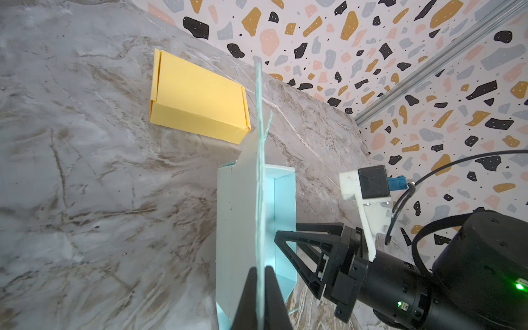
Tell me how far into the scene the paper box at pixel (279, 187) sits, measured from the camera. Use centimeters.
27.6 centimeters
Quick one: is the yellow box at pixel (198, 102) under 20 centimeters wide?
yes
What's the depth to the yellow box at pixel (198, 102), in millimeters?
285 millimeters
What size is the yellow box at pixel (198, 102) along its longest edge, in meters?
0.152 meters
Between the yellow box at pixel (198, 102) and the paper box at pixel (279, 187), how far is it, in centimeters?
17.3 centimeters
